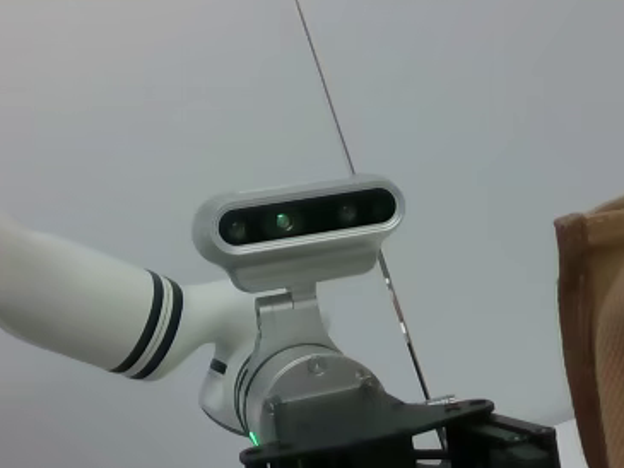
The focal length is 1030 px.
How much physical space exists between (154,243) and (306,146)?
0.479ft

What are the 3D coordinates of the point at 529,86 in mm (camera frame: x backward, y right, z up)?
(-857, 180, 123)

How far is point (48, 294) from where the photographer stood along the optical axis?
20.46 inches

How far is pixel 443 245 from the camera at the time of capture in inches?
33.83

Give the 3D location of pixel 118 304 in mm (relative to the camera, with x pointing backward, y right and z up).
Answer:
(-543, -100, -37)

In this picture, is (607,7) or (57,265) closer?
(57,265)

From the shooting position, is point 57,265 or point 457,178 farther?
point 457,178

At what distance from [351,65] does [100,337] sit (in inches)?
15.29

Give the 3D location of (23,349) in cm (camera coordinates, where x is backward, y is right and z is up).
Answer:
(-83.3, -22.7, -9.2)

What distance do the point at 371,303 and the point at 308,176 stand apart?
118mm

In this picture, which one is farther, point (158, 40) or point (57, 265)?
point (158, 40)

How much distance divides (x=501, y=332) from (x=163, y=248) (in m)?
0.29

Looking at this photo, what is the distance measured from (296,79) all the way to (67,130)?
0.608 ft

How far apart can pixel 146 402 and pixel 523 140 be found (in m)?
0.38

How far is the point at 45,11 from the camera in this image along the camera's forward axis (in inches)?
32.74

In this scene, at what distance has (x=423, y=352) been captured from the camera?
0.86m

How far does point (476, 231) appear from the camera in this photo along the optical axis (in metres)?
0.86

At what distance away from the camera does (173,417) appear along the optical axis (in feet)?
2.77

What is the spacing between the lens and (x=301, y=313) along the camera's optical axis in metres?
0.49

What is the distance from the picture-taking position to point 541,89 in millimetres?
858

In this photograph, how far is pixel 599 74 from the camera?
0.86 metres
